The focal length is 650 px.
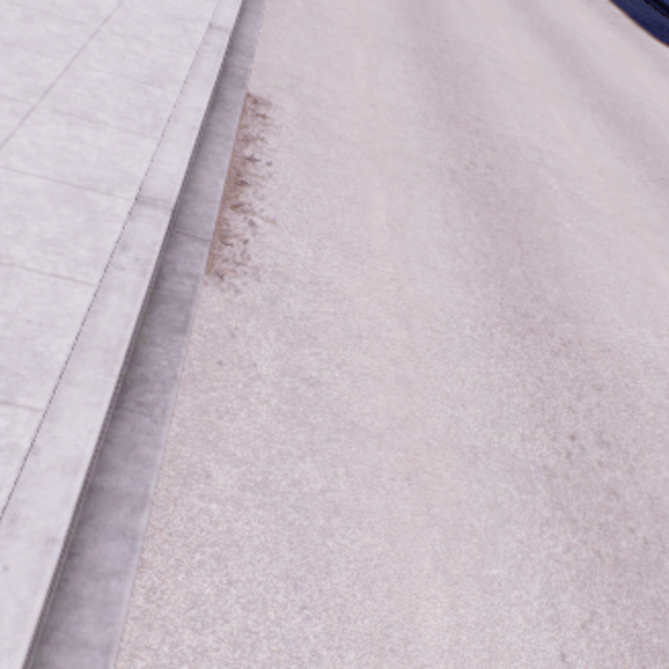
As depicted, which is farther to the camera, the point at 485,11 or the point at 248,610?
the point at 485,11

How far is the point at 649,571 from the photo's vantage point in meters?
4.76

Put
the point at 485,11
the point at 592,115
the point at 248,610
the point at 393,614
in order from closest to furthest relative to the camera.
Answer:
the point at 248,610 < the point at 393,614 < the point at 592,115 < the point at 485,11

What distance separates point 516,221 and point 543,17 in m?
13.3

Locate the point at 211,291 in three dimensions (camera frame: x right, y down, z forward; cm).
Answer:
(-106, -36, 549)

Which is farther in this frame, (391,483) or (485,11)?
(485,11)

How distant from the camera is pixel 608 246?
28.7 ft

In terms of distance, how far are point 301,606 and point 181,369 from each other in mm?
1854

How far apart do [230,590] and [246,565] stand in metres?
0.19

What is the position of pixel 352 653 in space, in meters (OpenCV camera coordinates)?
(0.09, 1.76, 3.57)

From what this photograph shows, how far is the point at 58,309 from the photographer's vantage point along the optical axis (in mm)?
4378

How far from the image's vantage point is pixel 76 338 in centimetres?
423

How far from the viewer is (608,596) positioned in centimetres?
447

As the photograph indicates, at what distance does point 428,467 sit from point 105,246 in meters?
3.00

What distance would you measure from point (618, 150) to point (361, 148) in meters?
5.66

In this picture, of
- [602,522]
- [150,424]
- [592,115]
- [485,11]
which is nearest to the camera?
[150,424]

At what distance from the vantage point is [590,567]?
460cm

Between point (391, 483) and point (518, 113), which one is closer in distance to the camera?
point (391, 483)

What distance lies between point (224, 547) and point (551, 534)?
2.37m

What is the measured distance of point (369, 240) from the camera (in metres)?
6.95

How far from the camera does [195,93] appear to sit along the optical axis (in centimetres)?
762

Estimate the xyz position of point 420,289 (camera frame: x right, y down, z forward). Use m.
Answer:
(0.82, -0.43, 6.56)

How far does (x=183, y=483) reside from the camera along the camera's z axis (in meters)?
4.00
